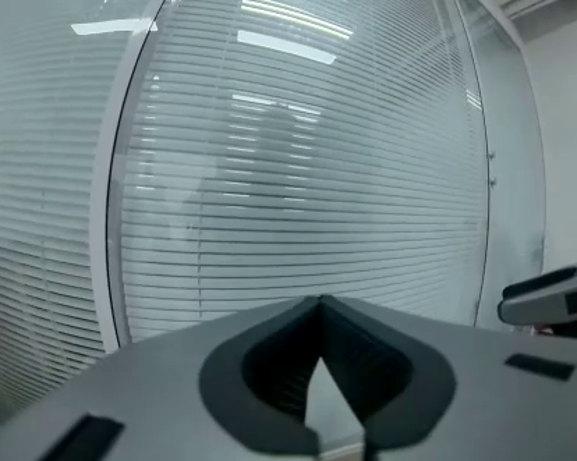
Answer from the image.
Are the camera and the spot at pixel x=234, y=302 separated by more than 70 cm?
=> Nope.
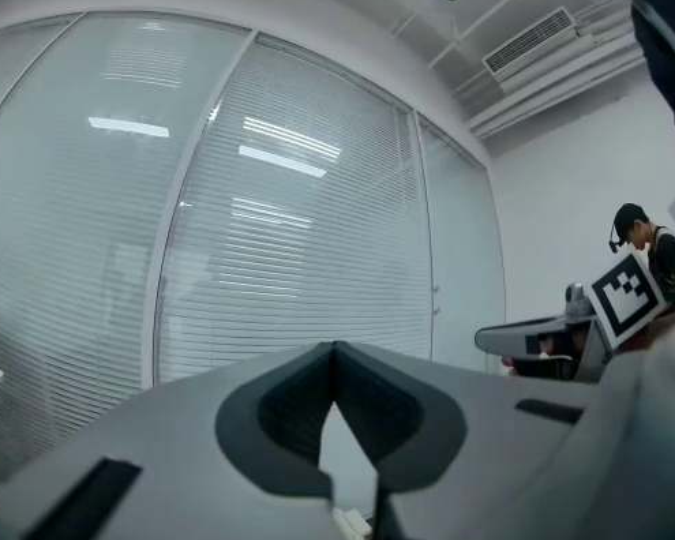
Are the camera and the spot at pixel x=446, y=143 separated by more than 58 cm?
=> Yep.
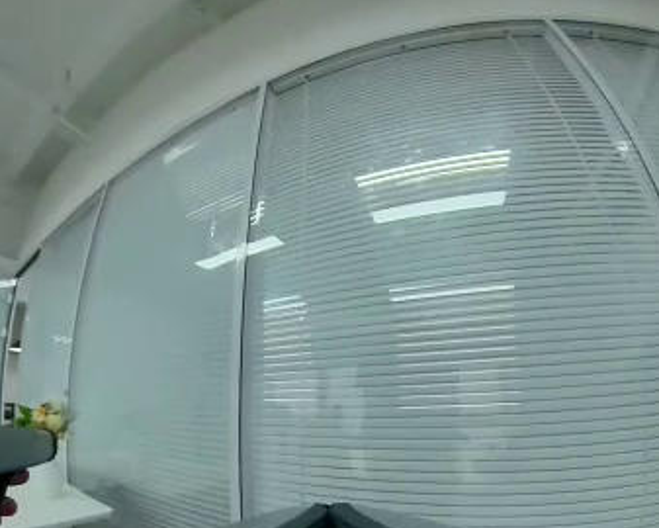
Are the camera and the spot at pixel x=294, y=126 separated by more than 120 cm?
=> Nope.
